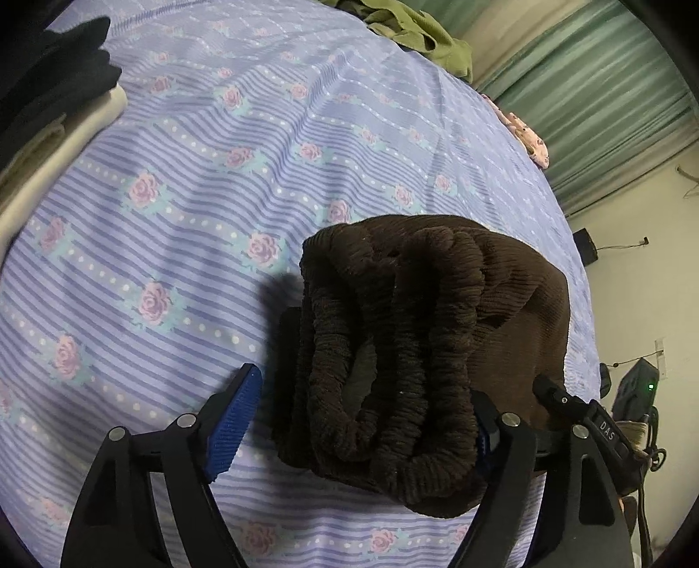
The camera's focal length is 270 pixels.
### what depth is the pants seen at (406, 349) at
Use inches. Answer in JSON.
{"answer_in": 3.4}

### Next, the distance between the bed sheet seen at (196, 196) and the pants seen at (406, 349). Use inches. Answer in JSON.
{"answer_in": 5.4}

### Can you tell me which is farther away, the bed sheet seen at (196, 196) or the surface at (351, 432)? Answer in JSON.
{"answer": "bed sheet seen at (196, 196)"}

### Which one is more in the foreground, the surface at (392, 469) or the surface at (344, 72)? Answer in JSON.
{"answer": "surface at (392, 469)"}

